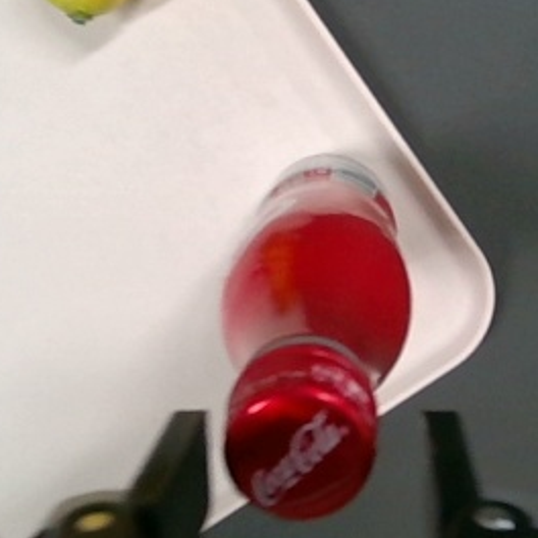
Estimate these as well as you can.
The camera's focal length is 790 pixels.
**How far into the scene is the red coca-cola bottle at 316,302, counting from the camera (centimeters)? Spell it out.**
Eighteen centimetres.

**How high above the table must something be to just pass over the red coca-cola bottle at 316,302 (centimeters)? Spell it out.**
Eighteen centimetres.

